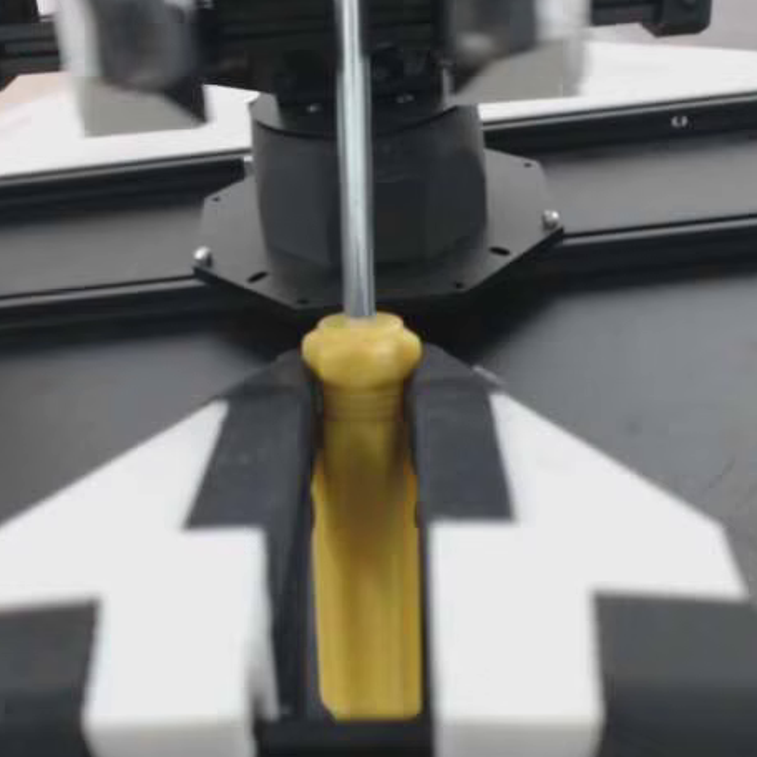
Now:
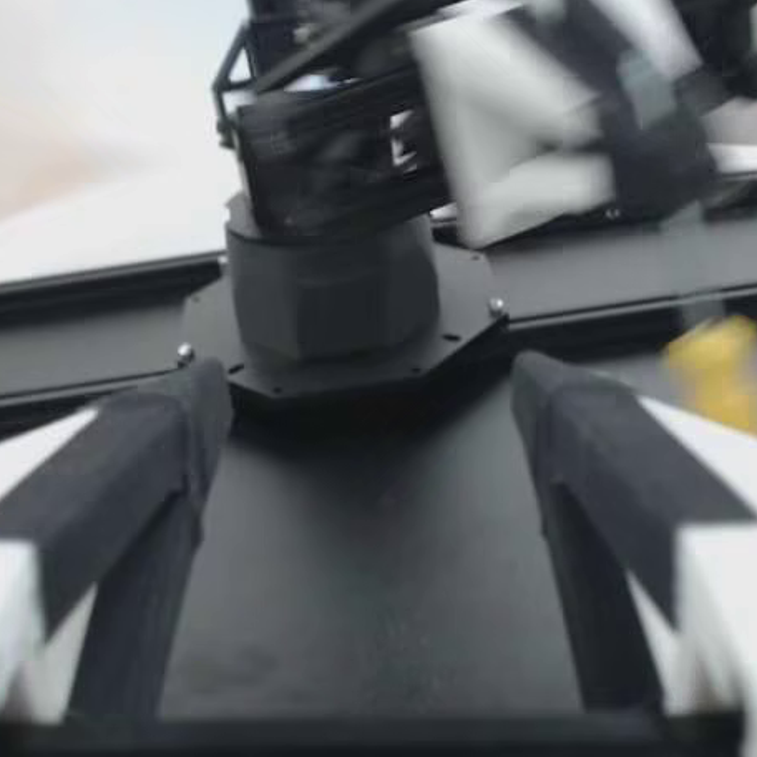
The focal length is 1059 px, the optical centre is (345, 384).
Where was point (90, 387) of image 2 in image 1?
[101, 290]
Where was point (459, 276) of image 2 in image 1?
[510, 184]
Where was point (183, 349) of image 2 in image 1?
[200, 253]
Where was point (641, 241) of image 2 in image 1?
[708, 155]
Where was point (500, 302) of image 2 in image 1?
[555, 215]
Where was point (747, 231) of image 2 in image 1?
out of view
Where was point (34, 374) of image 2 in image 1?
[38, 274]
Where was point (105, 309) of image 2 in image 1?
[118, 208]
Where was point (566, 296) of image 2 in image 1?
[625, 211]
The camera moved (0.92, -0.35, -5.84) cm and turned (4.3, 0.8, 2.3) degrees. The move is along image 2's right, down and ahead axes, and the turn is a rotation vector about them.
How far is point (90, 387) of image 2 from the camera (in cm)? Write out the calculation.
Match in image 1: (101, 290)
Lens distortion: small
With the camera's turn undone = (101, 290) rotated by (-4.3, -0.8, -2.3) degrees = (84, 380)
Parallax in y = 380 - 387 = -7 px, too small to triangulate
Depth by eye: about 64.9 cm
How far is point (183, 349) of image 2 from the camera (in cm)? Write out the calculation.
Match in image 1: (200, 253)
Lens distortion: small
With the camera's turn undone = (200, 253) rotated by (-4.3, -0.8, -2.3) degrees = (182, 339)
Parallax in y = 339 - 349 = -10 px
Pixels from centre = 339 - 384 = -45 px
Depth = (focal length * move down - pixels from centre * move ahead) / parallax = (1059 * (-0.35) - (-45) * (-5.84)) / (-10) = (-370.65 - 262.8) / (-10) = -633.45 / (-10) = 63.3 cm
